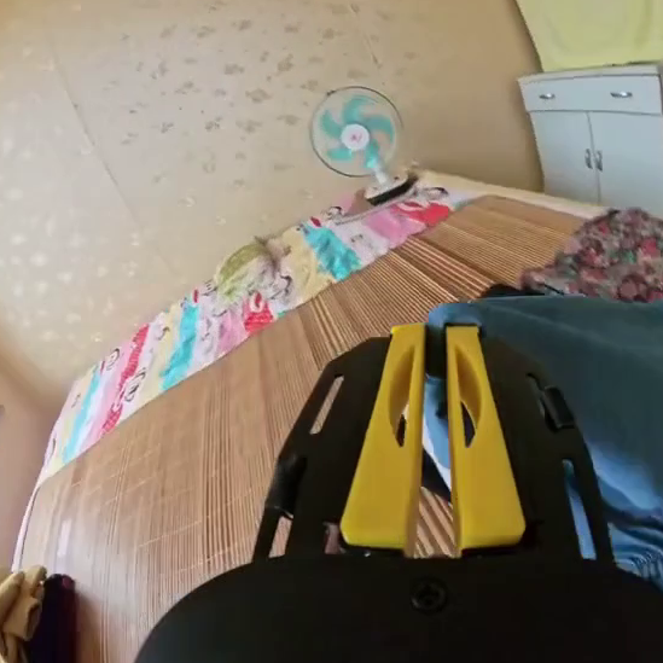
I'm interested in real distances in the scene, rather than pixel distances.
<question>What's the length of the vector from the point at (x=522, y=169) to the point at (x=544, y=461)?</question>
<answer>235 cm.</answer>
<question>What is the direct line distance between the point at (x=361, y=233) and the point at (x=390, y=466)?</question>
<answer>121 cm.</answer>
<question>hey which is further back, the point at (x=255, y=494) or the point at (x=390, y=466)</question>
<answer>The point at (x=255, y=494).</answer>
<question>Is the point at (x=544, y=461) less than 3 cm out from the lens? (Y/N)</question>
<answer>N.</answer>
